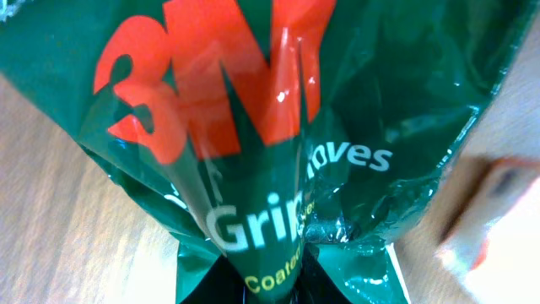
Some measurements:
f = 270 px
Query: How distant is the spot at pixel (142, 240) from the spot at pixel (492, 170)?
(A) 3.5in
(B) 7.2in
(C) 1.7in
(D) 15.0in
Result: B
Query: How far does the spot at pixel (142, 240) lie from the point of view of this shot?
(A) 3.8in
(B) 10.2in
(C) 6.2in
Result: C
Query: Please tell me the depth of the spot at pixel (121, 203) as seen from the camera.
(A) 3.8in
(B) 6.3in
(C) 2.3in
Result: B
Query: need distance the spot at pixel (25, 233) to the spot at pixel (121, 203)
(A) 1.5in
(B) 2.9in
(C) 0.8in
Result: B
Query: Camera distance of the spot at pixel (94, 219)?
(A) 3.3in
(B) 1.7in
(C) 0.9in
(D) 6.4in
Result: D
Query: The spot at pixel (138, 223) is how far from the camera?
(A) 6.2in
(B) 3.1in
Result: A
Query: What's the depth of the spot at pixel (466, 217) in this frame?
(A) 7.1in
(B) 4.9in
Result: B
